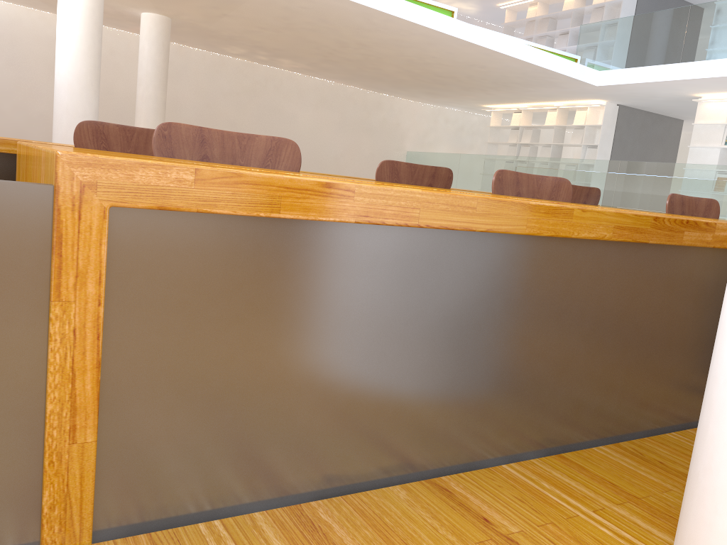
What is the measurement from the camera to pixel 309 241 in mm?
751

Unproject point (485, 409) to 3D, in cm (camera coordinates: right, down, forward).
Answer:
(19, 21, 96)

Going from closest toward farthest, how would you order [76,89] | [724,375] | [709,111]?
[724,375]
[76,89]
[709,111]

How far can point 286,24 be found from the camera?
8962 mm

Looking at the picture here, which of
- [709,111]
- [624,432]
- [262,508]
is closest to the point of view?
[262,508]

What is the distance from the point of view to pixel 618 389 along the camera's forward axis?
1122 millimetres

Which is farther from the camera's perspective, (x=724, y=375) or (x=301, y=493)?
(x=301, y=493)

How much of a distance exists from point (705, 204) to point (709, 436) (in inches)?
95.2

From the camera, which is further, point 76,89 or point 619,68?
point 619,68

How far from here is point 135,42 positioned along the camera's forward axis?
10584mm

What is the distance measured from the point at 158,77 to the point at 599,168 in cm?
669

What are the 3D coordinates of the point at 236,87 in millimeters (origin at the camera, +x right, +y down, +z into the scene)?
(-2335, -3407, 11599)

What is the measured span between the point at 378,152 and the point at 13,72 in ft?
22.4

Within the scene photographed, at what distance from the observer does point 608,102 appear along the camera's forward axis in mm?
10751

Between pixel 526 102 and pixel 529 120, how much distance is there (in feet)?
2.22

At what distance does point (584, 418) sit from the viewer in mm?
1087

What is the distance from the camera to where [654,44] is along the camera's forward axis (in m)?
8.73

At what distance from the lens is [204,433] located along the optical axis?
28.7 inches

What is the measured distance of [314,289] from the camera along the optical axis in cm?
77

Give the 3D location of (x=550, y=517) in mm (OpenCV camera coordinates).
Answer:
(249, 327, 839)

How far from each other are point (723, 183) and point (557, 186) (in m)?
1.46

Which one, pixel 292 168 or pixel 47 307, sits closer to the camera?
pixel 47 307

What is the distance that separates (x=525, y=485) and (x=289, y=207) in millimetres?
543
